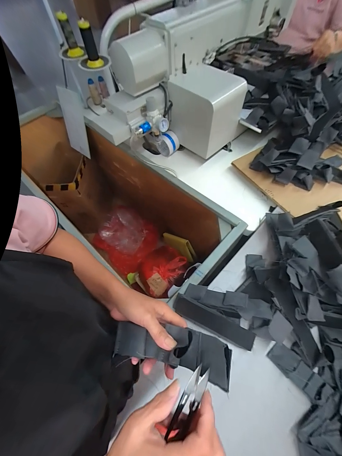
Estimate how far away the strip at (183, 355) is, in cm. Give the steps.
Edges: (117, 330), (231, 367)
True span: about 16.2 cm
Span in the image = sqrt((231 - 117)^2 + (367 - 330)^2) = 120 px
Focal length: about 190 px
Depth = focal length * true span / span in the image = 190 * 16.2 / 120 = 25.6 cm
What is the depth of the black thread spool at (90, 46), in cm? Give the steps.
Edges: (79, 19), (97, 68)
True span: about 21.2 cm
Span in the image = sqrt((97 - 79)^2 + (68 - 19)^2) = 52 px
Depth = focal length * true span / span in the image = 190 * 21.2 / 52 = 77.5 cm
